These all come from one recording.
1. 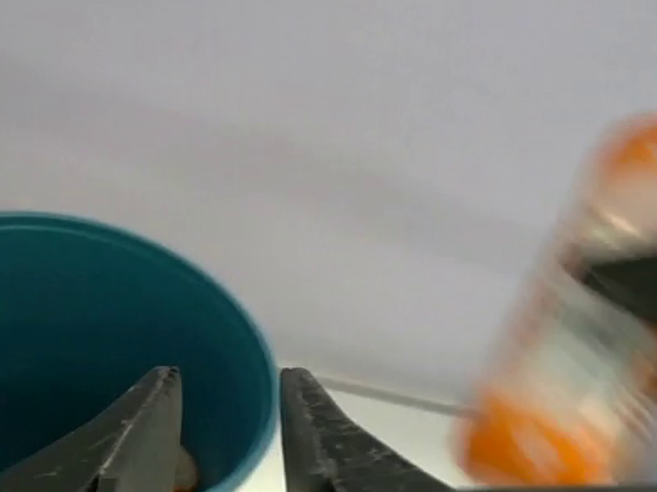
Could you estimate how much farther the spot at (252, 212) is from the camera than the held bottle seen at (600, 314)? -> 48.7 centimeters
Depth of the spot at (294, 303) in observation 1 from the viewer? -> 83.7 centimeters
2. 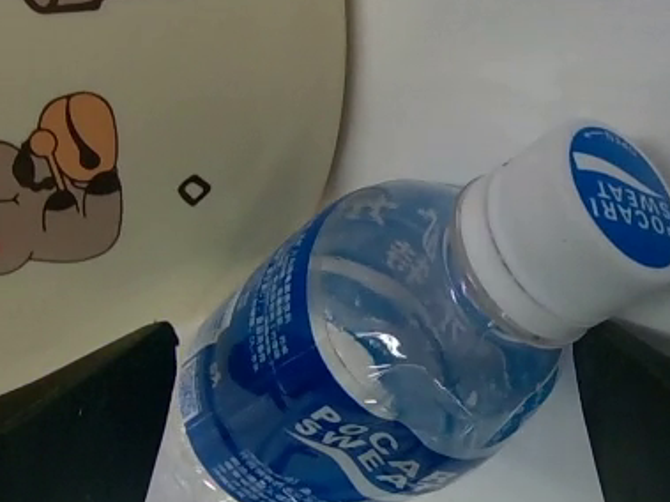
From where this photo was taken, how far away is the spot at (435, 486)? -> 13.3 centimeters
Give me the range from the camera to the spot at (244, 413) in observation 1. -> 41.1 centimeters
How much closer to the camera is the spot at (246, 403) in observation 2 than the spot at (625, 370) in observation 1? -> 12.0 centimeters
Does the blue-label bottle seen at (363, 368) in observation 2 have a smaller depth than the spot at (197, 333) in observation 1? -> yes
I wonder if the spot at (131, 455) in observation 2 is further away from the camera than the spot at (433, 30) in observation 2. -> no
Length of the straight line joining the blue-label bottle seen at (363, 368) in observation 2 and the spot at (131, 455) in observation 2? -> 4.6 centimeters
